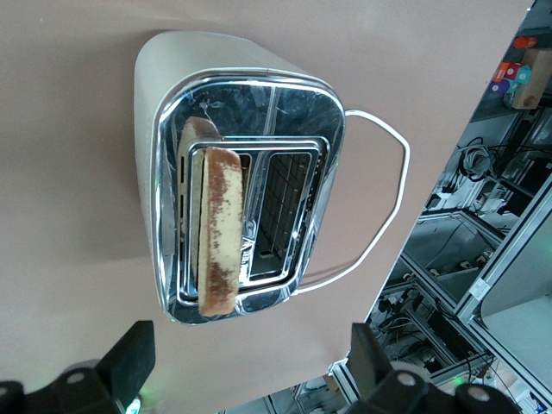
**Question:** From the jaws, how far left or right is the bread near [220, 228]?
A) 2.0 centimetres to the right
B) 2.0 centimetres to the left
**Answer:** B) 2.0 centimetres to the left

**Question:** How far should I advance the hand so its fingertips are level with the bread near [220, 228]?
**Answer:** 2.2 centimetres.

